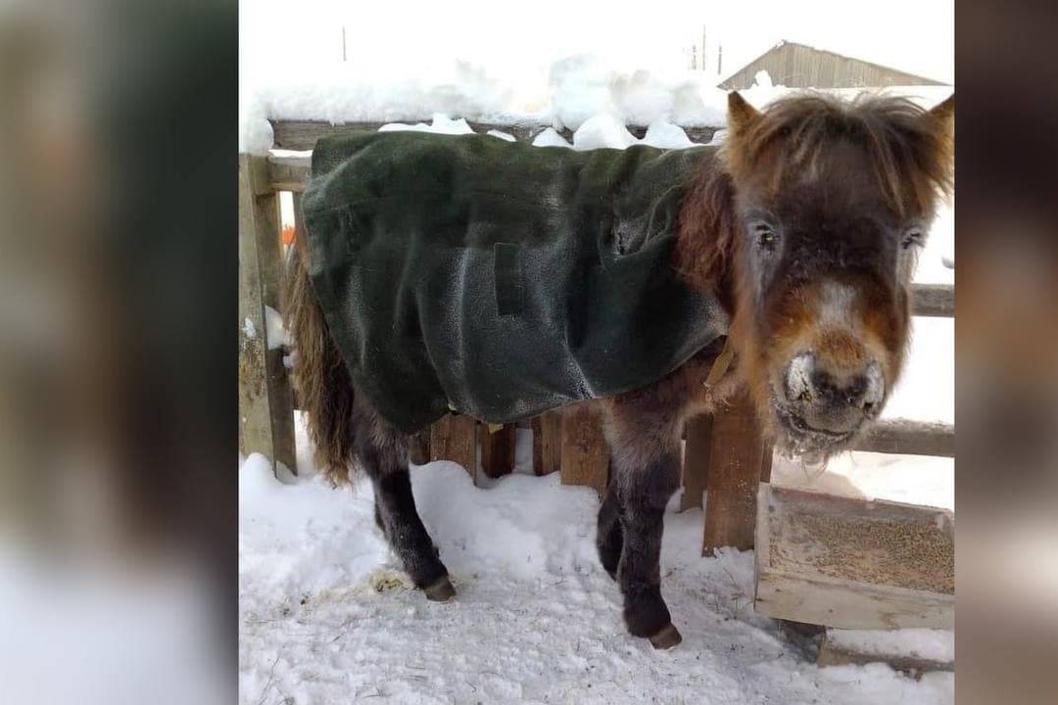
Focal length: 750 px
the pony z-depth = 4.2 ft
the pony - width = 1.6 ft
the green fleece blanket seen at column 498, row 271 / the pony seen at column 779, row 293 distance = 2.0 ft
